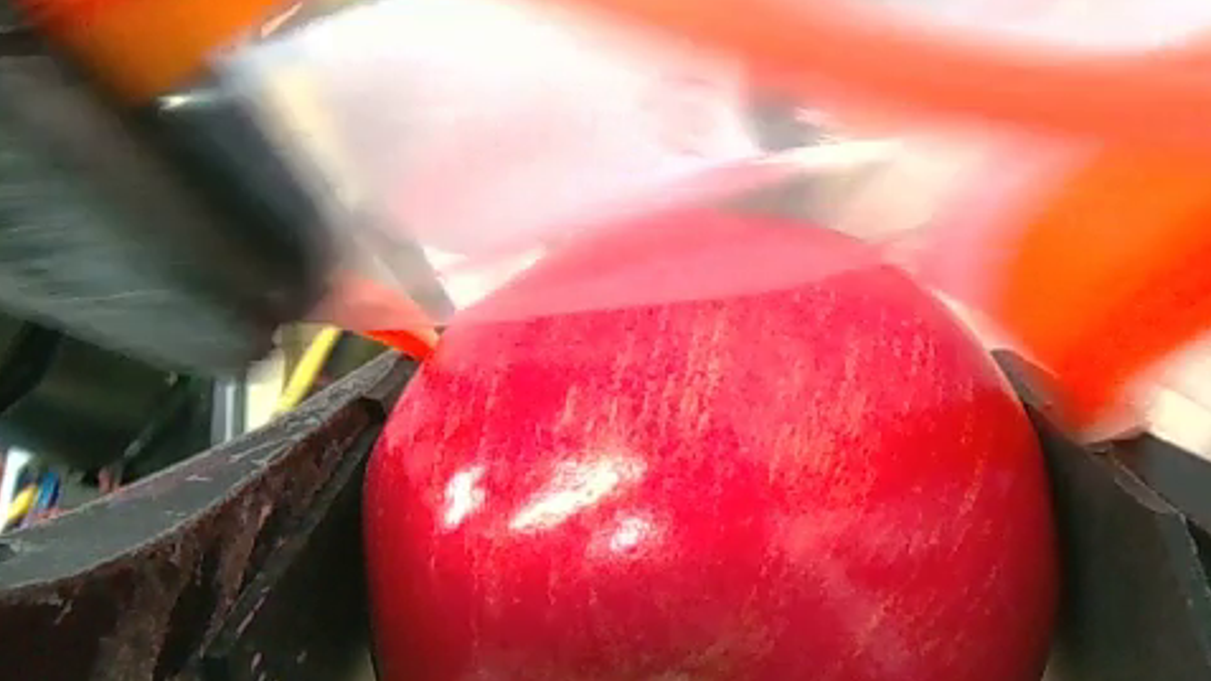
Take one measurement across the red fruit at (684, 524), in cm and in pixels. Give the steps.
True size ≈ 6.7 cm
Edges: (366, 524), (1049, 524)
Apparent size = 1049 - 366 = 683 px
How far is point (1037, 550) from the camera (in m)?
0.096
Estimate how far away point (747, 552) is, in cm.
8.3
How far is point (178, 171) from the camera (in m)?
0.069
